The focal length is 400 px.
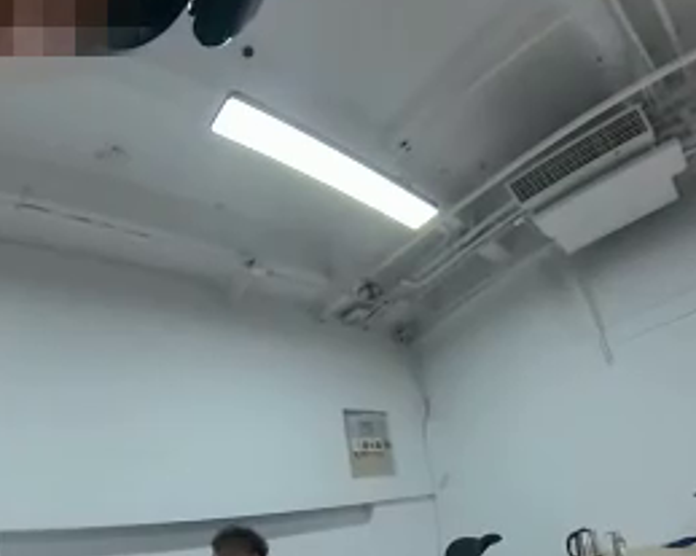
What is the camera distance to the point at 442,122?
2.555m

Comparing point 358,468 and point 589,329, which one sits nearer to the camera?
point 589,329

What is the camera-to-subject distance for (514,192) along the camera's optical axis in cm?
236.4

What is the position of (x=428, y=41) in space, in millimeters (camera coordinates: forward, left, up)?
(2150, -352, 1273)

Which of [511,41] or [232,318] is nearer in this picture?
[511,41]

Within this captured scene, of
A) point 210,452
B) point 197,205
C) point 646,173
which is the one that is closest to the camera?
point 646,173

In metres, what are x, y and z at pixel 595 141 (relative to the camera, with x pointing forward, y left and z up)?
(2.022, -1.281, 0.840)

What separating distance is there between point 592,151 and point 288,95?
167.8 cm

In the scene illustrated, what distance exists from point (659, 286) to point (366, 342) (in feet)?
8.000

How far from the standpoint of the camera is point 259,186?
2.756 meters

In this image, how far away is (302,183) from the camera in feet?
9.077

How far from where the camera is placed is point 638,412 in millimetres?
2036

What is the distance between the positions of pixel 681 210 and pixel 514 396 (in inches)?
73.46

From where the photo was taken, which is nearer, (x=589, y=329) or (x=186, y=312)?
(x=589, y=329)

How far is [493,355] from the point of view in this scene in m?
3.153

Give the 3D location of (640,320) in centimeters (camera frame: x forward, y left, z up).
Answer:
(225.1, -191.5, -18.5)

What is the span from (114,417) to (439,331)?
8.791ft

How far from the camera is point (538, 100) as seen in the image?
93.83 inches

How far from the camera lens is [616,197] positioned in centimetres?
220.9

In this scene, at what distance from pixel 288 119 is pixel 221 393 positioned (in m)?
1.713

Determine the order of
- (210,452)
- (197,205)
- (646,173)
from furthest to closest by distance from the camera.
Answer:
1. (197,205)
2. (210,452)
3. (646,173)

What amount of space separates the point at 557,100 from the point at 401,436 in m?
2.812

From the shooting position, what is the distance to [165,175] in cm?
260.0
